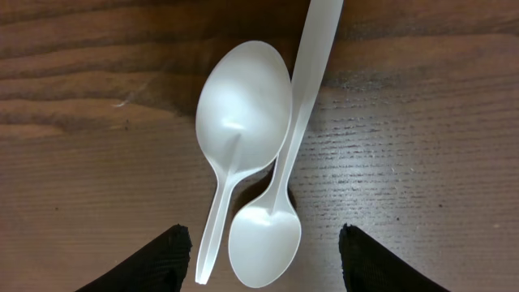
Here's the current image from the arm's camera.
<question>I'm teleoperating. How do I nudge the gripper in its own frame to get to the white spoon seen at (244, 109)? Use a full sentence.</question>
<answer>The gripper should go 0.2 inches left, 1.6 inches up and 1.0 inches forward.</answer>
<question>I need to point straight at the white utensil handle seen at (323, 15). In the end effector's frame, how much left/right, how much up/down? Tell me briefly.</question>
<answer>It's 0.9 inches right and 2.9 inches up.</answer>
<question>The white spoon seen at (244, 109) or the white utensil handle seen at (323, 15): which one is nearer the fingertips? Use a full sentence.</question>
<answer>Of the white spoon seen at (244, 109) and the white utensil handle seen at (323, 15), the manipulator's fingertips sit nearer to the white spoon.</answer>
